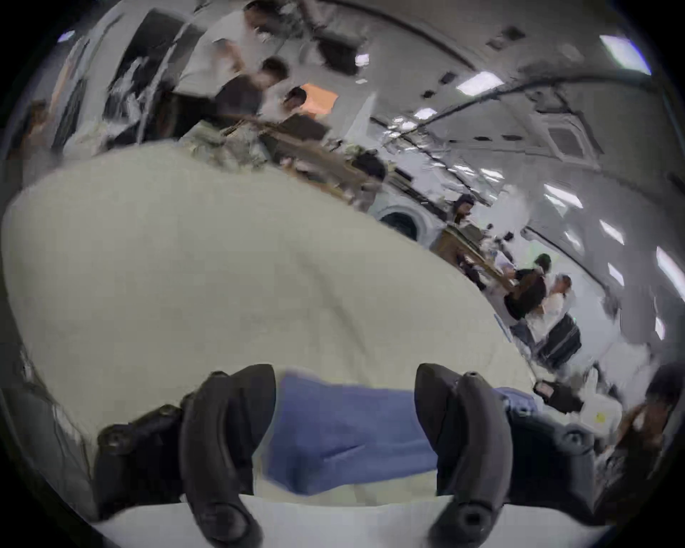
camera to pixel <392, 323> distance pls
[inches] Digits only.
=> 14.4
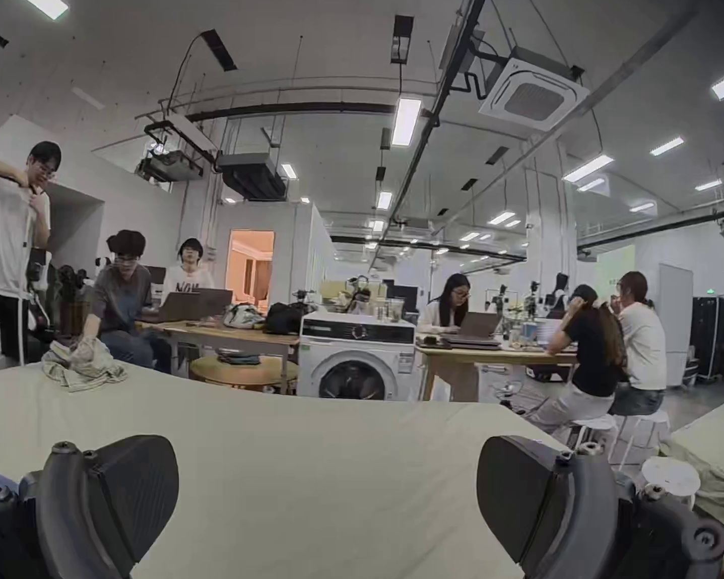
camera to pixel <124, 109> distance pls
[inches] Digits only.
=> 167.2
